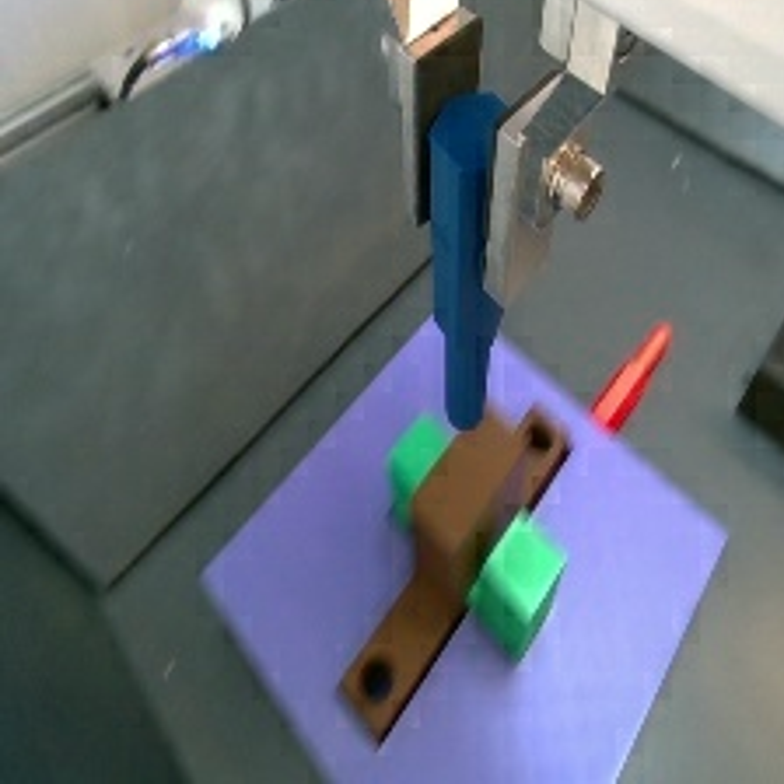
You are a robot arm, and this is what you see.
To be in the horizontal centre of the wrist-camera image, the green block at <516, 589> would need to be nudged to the left.
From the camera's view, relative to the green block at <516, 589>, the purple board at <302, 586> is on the left.
